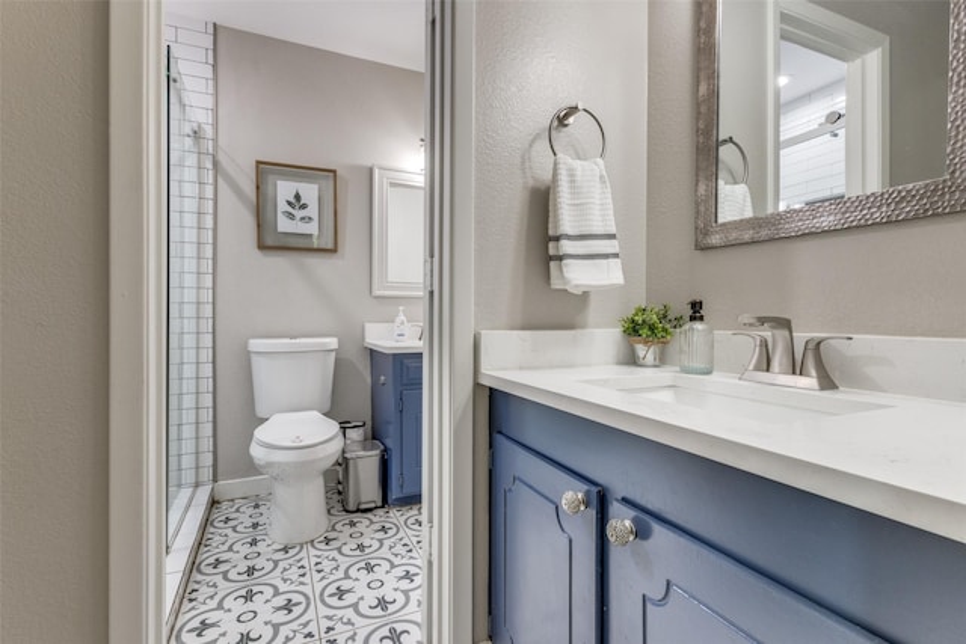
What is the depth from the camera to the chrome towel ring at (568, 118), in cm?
123.2
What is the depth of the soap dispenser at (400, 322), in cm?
245.1
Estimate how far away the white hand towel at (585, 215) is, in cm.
119.1
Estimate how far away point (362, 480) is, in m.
2.158
